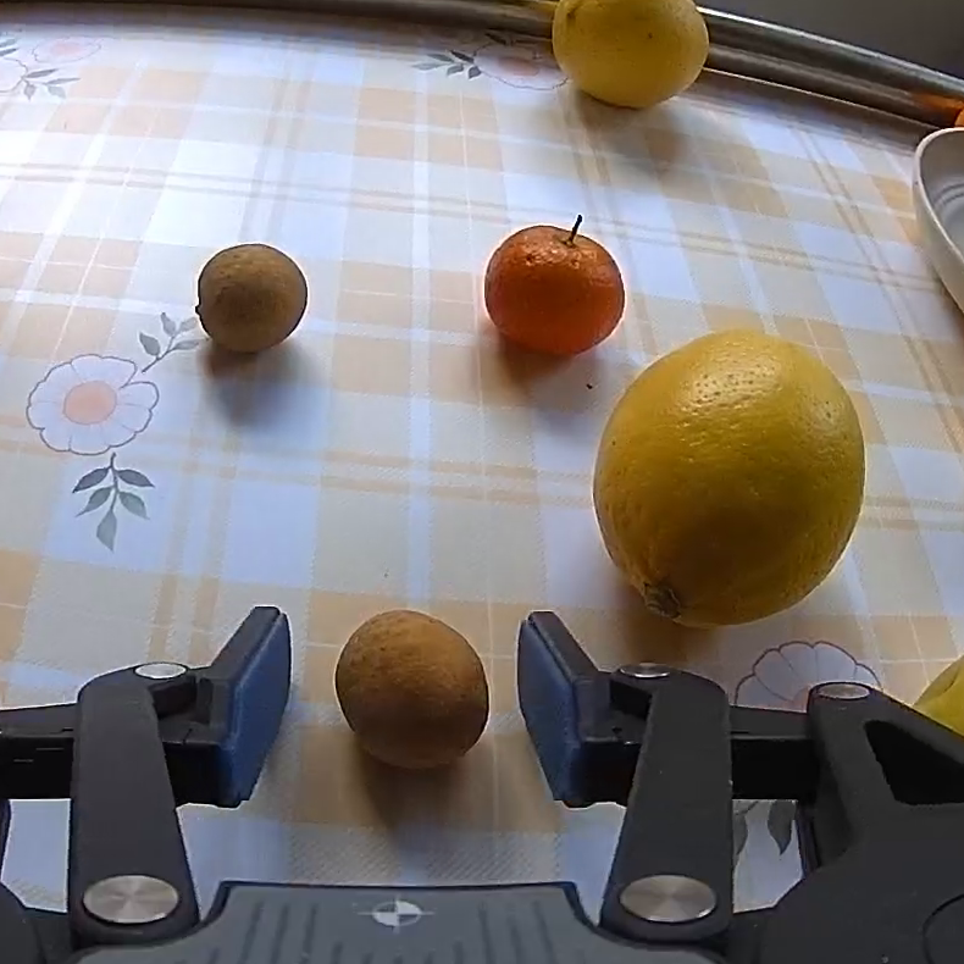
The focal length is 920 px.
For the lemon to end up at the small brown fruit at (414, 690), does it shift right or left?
left

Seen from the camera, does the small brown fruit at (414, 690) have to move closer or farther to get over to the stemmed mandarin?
farther

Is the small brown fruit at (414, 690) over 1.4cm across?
yep

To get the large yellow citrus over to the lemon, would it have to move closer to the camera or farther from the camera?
farther

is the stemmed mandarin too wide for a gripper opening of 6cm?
nope

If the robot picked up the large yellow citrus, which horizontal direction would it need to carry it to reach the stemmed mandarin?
left

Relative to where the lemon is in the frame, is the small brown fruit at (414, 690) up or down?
down

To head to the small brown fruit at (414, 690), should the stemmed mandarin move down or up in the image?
down

